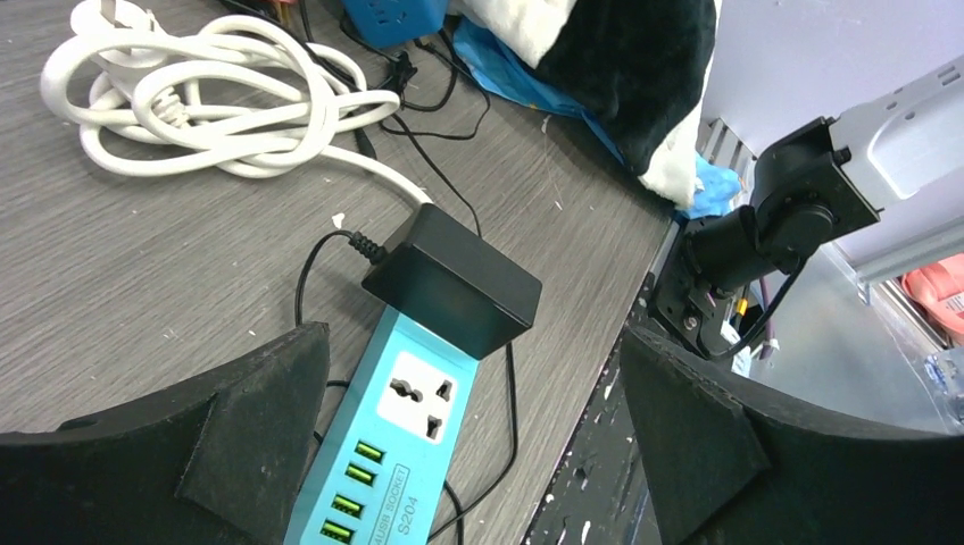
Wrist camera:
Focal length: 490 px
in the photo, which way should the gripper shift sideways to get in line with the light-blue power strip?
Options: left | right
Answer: left
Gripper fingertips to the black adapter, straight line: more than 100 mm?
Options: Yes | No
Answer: No
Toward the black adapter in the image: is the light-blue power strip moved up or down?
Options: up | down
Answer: up
